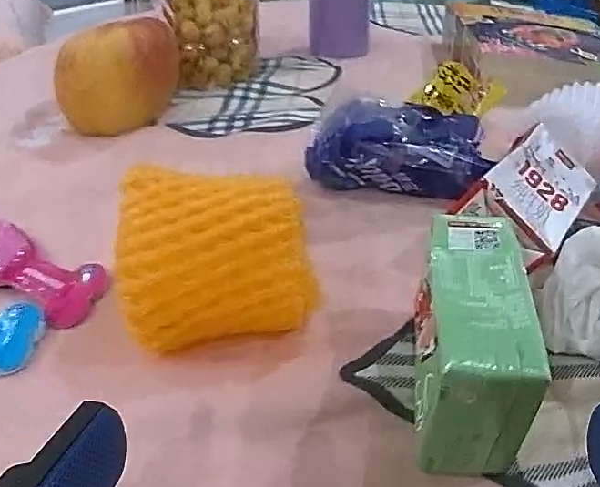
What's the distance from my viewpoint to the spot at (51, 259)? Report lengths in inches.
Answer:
That's 10.0 in.
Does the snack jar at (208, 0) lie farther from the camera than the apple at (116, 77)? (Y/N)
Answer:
Y.
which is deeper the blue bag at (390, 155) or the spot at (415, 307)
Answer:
The more distant is the blue bag at (390, 155).
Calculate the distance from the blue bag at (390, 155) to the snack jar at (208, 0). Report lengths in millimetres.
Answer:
Close to 252 mm.
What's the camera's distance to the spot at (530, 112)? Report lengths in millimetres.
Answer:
I'd say 292 mm.
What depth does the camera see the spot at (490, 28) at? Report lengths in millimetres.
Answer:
The camera is 474 mm from the spot at (490, 28).
